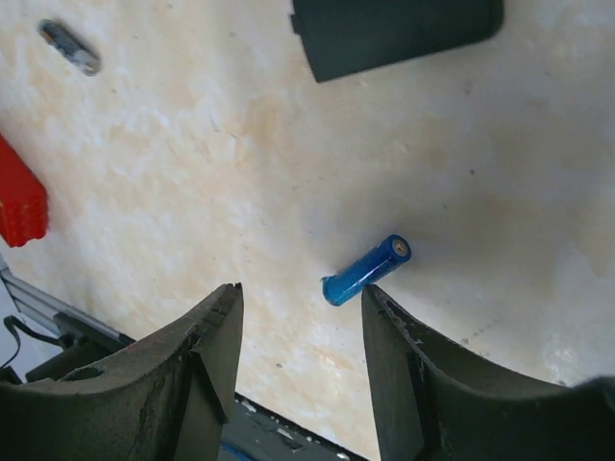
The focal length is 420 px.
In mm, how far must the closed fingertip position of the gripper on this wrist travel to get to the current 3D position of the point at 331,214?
32

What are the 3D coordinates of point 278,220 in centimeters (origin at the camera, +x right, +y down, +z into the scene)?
(-1.3, -0.4, 18.0)

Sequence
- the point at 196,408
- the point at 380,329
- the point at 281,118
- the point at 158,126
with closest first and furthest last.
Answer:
1. the point at 196,408
2. the point at 380,329
3. the point at 281,118
4. the point at 158,126

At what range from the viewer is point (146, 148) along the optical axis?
222 mm

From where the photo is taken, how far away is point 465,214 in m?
0.126

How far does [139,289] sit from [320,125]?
226mm

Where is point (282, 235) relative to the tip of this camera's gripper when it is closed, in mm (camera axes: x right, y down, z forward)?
(-8, -19, 34)

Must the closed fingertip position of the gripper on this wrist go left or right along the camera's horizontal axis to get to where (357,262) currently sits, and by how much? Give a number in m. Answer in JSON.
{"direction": "right", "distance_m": 0.022}

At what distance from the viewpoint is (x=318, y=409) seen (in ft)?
0.741

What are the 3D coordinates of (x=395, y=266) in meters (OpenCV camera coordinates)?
(0.031, 0.013, 0.148)

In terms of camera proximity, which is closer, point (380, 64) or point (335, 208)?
point (380, 64)

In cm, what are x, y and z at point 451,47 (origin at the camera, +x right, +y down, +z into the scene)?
(3.6, -4.6, 10.4)

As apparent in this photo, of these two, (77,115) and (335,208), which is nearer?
(335,208)

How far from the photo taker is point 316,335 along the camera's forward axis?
19.8cm

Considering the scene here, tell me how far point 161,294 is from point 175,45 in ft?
0.572

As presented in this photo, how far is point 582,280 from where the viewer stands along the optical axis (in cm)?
11.2

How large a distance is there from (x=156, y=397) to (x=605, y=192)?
0.109 metres

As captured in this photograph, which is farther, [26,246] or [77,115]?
[26,246]

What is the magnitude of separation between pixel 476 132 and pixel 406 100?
22mm

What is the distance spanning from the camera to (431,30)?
0.344ft

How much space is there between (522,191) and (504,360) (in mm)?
61

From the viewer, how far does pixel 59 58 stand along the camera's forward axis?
9.42 inches

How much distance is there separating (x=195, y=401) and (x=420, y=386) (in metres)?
0.045

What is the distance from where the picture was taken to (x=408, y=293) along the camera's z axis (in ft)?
0.500

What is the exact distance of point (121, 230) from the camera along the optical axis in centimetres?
28.6

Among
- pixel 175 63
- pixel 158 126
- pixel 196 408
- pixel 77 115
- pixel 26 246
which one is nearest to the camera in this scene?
pixel 196 408

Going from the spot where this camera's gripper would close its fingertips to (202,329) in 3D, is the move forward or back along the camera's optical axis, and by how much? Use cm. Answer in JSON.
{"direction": "back", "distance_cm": 5.1}
